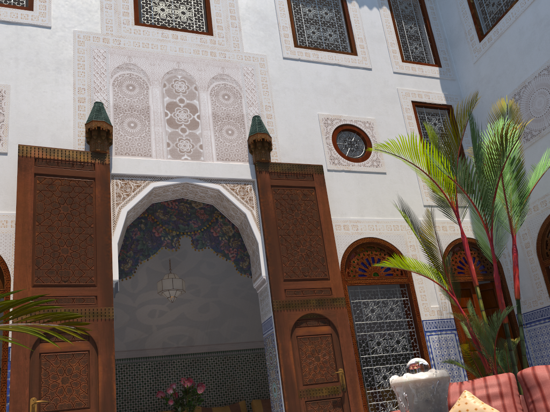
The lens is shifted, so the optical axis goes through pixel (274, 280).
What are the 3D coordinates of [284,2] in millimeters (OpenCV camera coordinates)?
(88, -2586, 4383)

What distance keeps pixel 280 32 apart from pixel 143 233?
225cm

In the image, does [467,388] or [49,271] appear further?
[49,271]

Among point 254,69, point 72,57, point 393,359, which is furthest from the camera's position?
point 393,359

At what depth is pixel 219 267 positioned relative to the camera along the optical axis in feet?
19.3

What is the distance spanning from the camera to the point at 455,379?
3.70 metres

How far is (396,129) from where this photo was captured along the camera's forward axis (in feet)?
14.2

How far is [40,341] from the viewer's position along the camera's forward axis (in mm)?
2833

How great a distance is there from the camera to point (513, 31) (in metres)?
4.12

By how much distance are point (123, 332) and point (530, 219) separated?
423 cm

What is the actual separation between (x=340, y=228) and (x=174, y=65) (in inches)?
74.3

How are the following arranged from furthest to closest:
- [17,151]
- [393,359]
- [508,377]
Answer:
[393,359], [17,151], [508,377]

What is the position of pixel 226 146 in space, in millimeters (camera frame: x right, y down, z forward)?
(-381, -1064, 3729)

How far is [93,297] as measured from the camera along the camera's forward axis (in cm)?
301

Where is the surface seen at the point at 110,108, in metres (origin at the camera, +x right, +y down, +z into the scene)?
(-1.23, -1.29, 3.52)

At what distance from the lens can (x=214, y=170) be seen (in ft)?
11.9

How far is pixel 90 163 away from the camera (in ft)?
10.7

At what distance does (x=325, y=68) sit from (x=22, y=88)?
252 cm

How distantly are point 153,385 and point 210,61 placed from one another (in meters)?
3.37

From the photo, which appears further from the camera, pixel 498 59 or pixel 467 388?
pixel 498 59

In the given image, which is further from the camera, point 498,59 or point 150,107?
point 498,59

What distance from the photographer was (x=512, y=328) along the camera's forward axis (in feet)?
13.4

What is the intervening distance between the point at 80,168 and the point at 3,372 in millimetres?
1418
